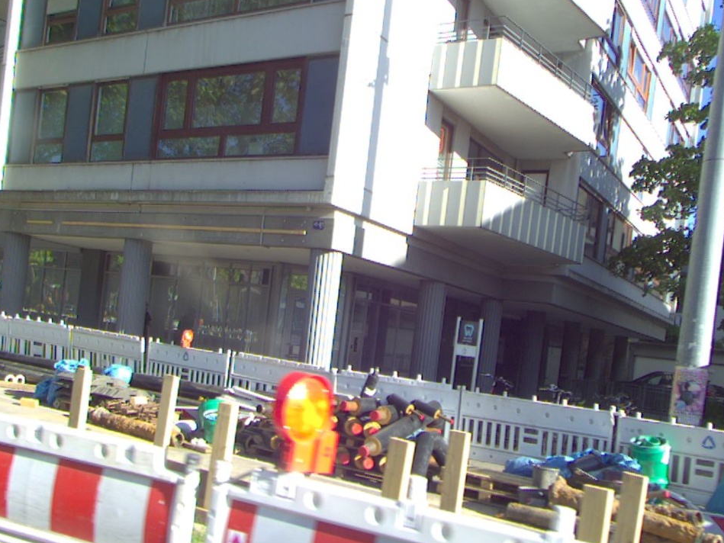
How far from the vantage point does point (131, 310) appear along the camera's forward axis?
54.0 ft

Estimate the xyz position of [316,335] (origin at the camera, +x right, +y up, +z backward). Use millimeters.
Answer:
(-821, -1139, -13741)

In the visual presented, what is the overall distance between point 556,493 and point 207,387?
22.0 ft

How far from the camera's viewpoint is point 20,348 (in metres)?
16.1

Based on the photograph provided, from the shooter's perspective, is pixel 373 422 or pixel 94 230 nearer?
pixel 373 422

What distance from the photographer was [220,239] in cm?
1511

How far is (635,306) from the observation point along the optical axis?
26.8m

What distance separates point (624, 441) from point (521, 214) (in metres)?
7.63

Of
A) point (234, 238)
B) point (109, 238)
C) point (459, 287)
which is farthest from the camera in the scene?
point (459, 287)

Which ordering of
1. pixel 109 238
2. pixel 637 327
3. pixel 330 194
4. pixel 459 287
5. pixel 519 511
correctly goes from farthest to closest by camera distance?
pixel 637 327 > pixel 459 287 > pixel 109 238 > pixel 330 194 > pixel 519 511

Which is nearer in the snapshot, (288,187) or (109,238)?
(288,187)

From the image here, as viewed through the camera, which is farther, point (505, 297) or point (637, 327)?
point (637, 327)

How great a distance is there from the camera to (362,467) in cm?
898

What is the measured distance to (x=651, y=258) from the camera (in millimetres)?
19483

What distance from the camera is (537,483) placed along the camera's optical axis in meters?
8.25

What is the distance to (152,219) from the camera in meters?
16.2

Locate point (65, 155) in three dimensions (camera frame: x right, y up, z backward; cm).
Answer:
(-694, 260, -1796)

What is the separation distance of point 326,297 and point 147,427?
183 inches

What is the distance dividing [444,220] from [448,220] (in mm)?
103

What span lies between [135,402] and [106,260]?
10.9 meters

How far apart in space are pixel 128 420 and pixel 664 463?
7.04 m

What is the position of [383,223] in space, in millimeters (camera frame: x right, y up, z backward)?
(410, 889, -15005)

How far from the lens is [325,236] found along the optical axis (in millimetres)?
13768
